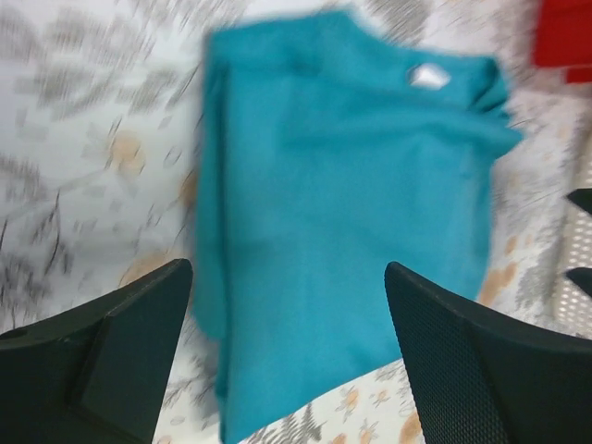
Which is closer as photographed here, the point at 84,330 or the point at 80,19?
the point at 84,330

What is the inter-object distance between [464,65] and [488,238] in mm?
138

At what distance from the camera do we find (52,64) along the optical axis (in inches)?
5.35

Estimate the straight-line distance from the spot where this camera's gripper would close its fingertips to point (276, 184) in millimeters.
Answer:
48

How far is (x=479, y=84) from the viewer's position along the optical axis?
0.283 metres

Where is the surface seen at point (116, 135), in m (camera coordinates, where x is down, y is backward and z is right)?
(-0.038, -0.154, -0.074)

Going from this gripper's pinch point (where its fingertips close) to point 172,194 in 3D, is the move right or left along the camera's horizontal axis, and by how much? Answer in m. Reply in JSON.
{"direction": "left", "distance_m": 0.054}

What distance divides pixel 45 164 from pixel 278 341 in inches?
5.36

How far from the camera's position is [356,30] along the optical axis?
0.684 feet

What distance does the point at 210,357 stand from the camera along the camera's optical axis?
8.21 inches

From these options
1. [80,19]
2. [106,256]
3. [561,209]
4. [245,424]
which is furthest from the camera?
[561,209]

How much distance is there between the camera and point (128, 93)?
15.3cm

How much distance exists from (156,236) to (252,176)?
0.055 metres

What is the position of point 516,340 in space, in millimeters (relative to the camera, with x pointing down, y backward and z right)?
(22, -70, 44)

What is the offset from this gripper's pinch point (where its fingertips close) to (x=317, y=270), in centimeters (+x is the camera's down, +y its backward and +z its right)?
(0.8, -5.8, 1.8)

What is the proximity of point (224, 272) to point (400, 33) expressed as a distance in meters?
0.190

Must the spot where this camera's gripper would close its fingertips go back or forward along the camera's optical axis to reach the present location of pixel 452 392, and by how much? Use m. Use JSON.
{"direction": "back", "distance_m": 0.062}

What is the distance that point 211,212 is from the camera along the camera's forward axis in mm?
173

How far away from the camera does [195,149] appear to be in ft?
0.575

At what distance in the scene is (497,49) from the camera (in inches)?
11.86

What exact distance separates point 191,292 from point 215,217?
46 millimetres

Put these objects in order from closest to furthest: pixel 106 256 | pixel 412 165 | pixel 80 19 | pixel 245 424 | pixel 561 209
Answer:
pixel 80 19, pixel 106 256, pixel 245 424, pixel 412 165, pixel 561 209

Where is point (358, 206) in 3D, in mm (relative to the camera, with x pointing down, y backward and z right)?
(-11, -216, 41)

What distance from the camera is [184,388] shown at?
20.3 cm

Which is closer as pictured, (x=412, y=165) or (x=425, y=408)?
(x=425, y=408)

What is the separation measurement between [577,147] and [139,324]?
553 millimetres

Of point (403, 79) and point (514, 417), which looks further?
point (403, 79)
